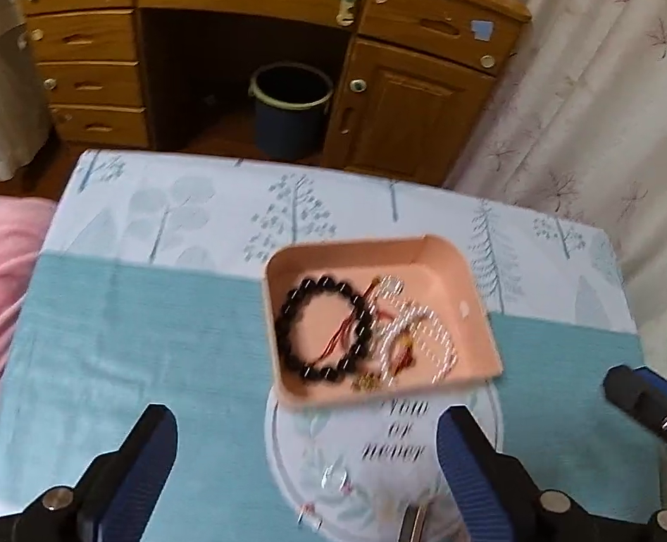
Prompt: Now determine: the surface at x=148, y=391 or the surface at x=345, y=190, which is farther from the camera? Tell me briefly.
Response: Looks like the surface at x=345, y=190.

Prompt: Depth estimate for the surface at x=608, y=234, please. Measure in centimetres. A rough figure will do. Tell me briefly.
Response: The camera is 56 cm from the surface at x=608, y=234.

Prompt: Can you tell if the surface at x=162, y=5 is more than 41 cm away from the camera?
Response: yep

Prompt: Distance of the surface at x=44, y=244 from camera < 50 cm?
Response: yep

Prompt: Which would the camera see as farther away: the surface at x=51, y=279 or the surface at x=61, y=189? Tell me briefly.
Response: The farther one is the surface at x=61, y=189.

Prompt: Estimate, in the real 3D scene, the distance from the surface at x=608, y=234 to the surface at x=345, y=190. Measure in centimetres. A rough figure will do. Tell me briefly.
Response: About 42 cm, straight-line.

